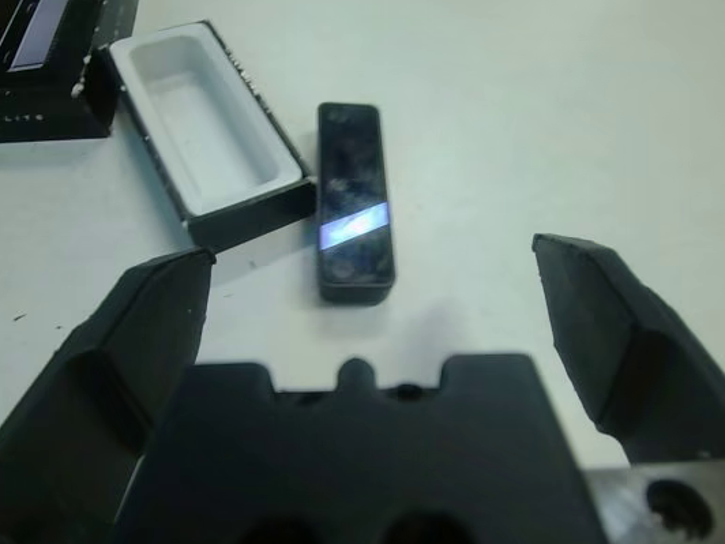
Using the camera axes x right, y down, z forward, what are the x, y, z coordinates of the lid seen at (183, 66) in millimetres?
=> (-87, -94, 189)
